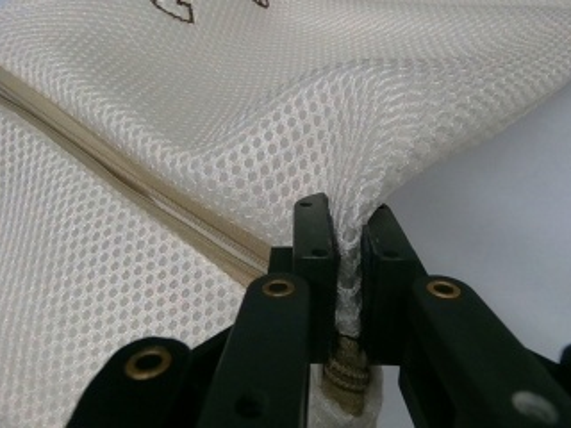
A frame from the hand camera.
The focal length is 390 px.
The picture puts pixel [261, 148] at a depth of 12.1 cm.
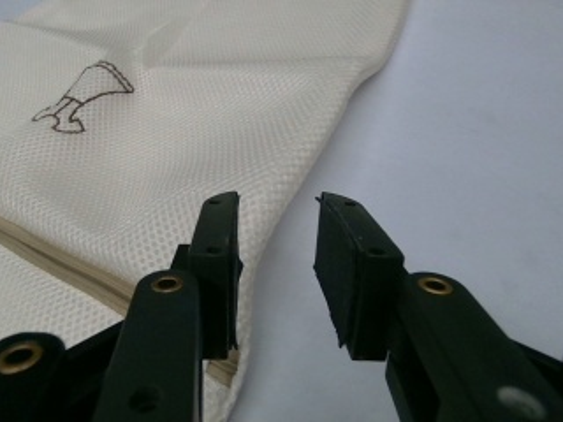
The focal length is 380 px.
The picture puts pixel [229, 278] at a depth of 7.7 cm.
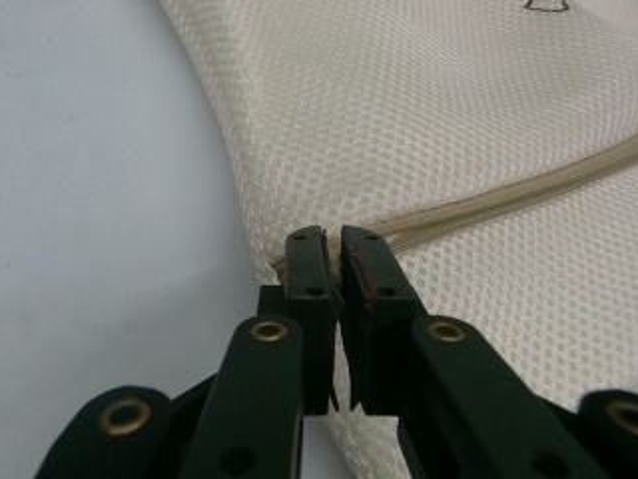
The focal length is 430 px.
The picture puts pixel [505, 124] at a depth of 19.6 cm.
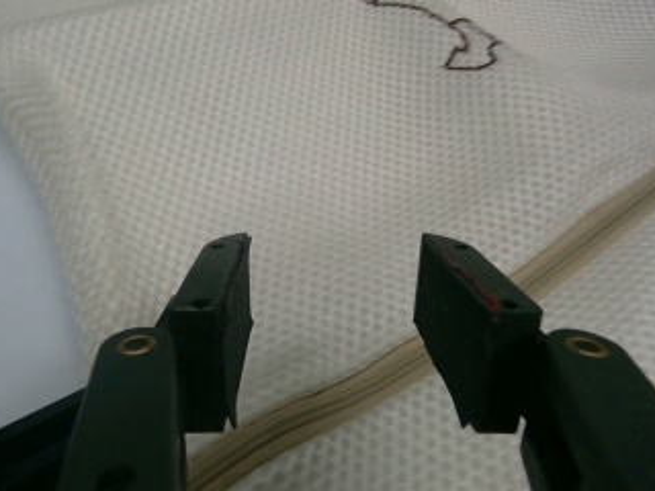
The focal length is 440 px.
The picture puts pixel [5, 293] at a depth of 13.0 cm.
